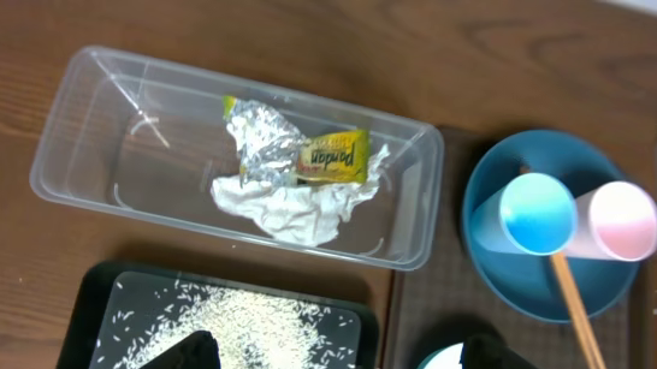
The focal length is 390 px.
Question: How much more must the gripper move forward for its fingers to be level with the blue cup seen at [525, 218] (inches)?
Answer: It's 11 inches.

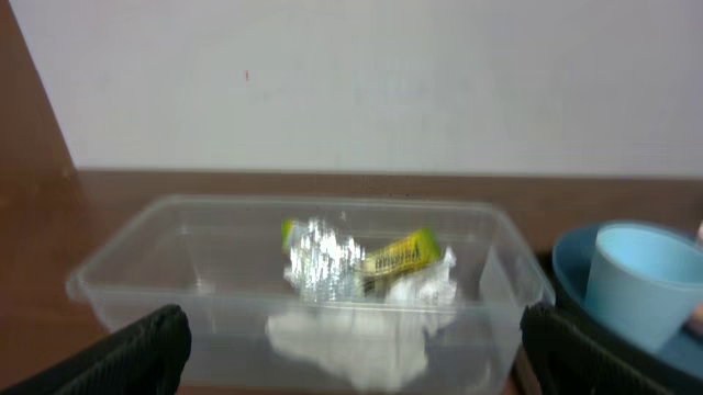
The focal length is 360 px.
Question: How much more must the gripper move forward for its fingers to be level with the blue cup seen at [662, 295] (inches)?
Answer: It's 5 inches.

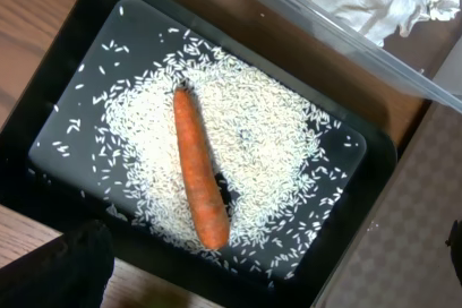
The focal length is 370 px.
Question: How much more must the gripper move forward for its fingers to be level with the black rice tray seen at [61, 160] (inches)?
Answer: It's 7 inches.

